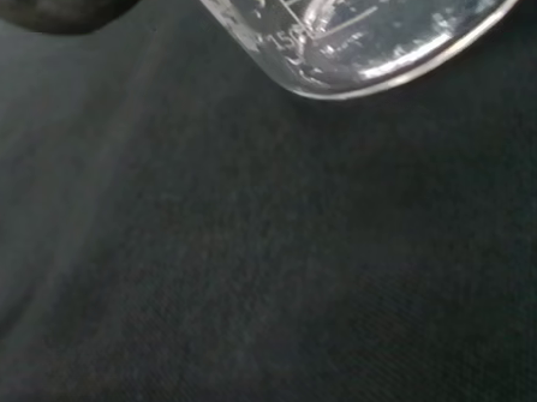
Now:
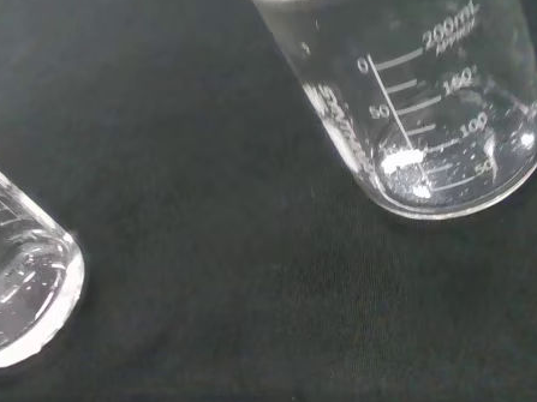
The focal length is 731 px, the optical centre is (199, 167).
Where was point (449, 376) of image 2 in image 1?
[389, 347]
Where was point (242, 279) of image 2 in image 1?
[125, 218]
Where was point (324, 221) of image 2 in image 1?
[244, 120]
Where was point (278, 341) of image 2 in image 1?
[147, 305]
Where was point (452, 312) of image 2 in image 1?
[408, 231]
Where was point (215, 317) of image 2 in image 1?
[81, 277]
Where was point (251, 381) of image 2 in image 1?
[98, 371]
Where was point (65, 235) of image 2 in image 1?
out of view
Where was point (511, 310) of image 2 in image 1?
[514, 214]
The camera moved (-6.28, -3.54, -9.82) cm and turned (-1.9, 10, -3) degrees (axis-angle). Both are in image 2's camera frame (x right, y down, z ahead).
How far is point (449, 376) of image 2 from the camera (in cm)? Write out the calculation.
In image 1: (389, 347)
Lens distortion: small
Corrected for the turn = (389, 347) rotated by (1.9, -10, 3) degrees = (248, 323)
Parallax in x = 248 − 449 = -201 px
Pixels from centre = 248 − 199 = 49 px
Depth = (focal length × move right − pixels from centre × move ahead) ÷ parallax = (731 × (-6.28) − 49 × (-9.82)) ÷ (-201) = (-4590.68 − (-481.18)) ÷ (-201) = -4109.5 ÷ (-201) = 20.4 cm
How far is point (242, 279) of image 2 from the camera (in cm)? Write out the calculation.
In image 1: (125, 218)
Lens distortion: small
Corrected for the turn = (125, 218) rotated by (1.9, -10, 3) degrees = (-9, 187)
Parallax in x = -9 − 242 = -251 px
Pixels from centre = -9 − 199 = -208 px
Depth = (focal length × move right − pixels from centre × move ahead) ÷ parallax = (731 × (-6.28) − (-208) × (-9.82)) ÷ (-251) = (-4590.68 − 2042.56) ÷ (-251) = -6633.24 ÷ (-251) = 26.4 cm
